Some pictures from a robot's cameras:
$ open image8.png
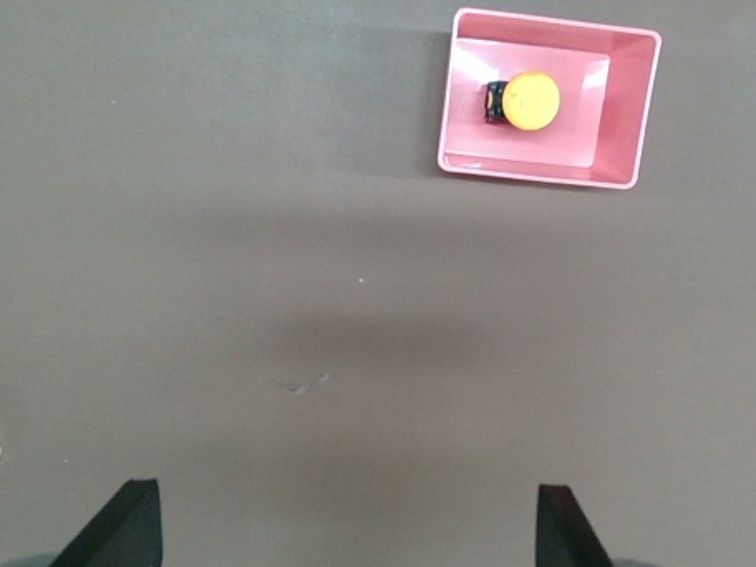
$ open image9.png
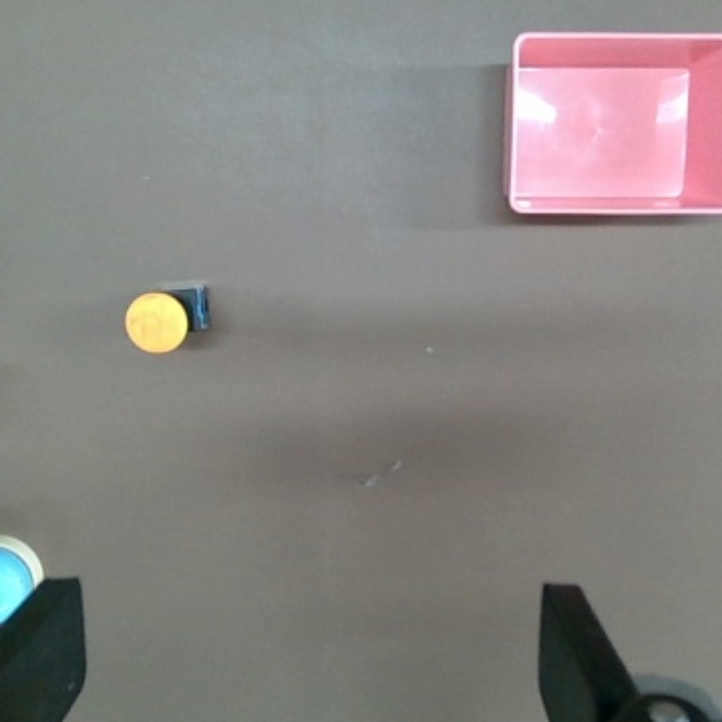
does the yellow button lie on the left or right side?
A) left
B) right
A
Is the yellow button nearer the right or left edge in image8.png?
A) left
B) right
B
